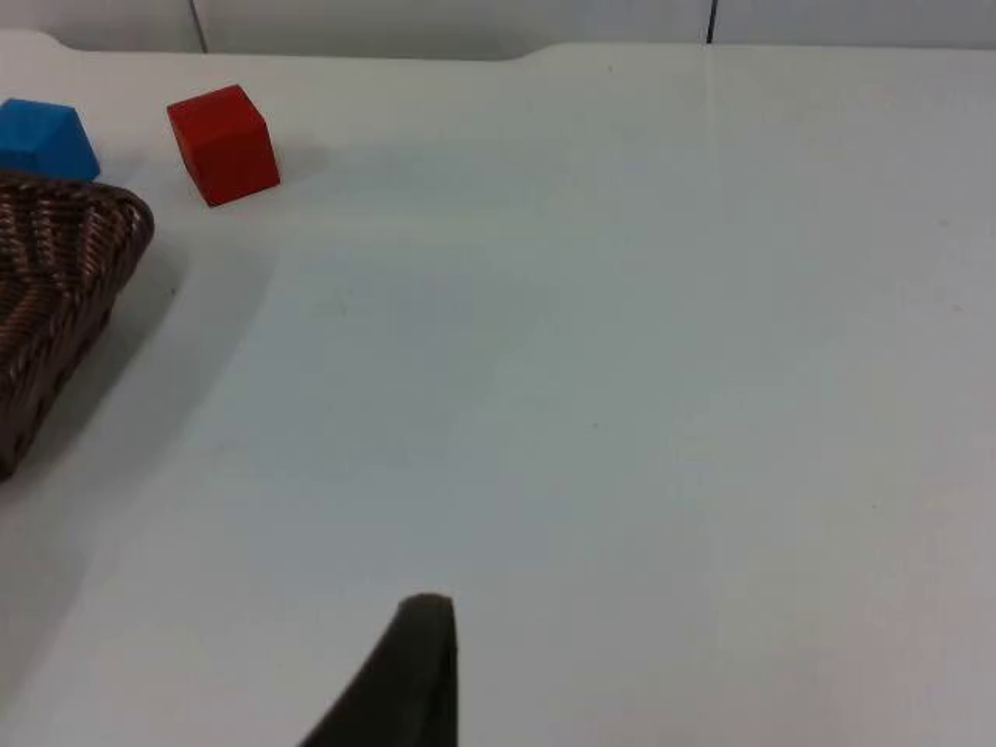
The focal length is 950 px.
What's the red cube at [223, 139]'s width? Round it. about 2 inches
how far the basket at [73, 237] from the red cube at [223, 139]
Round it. about 4 inches
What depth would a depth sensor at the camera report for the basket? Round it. about 21 inches
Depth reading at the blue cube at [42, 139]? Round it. about 23 inches
